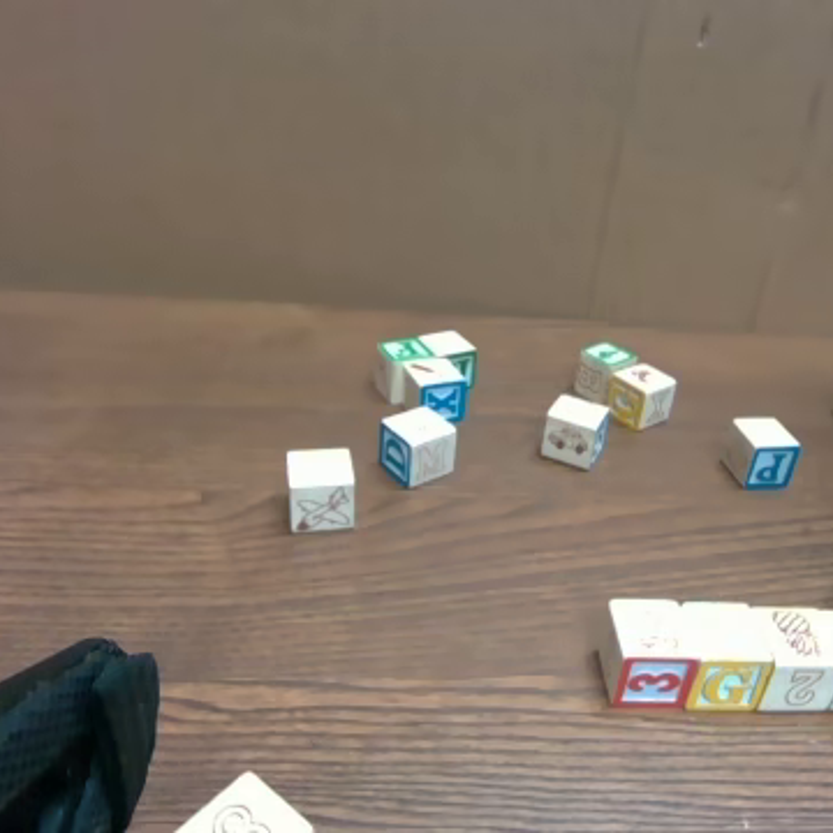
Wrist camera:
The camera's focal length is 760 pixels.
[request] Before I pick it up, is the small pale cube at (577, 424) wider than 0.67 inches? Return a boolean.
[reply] true
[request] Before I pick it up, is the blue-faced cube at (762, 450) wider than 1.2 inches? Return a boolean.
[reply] true
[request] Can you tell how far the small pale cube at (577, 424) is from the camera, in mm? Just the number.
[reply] 433
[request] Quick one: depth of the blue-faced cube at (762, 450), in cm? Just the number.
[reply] 43.2
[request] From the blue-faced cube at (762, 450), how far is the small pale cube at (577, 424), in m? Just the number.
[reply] 0.108
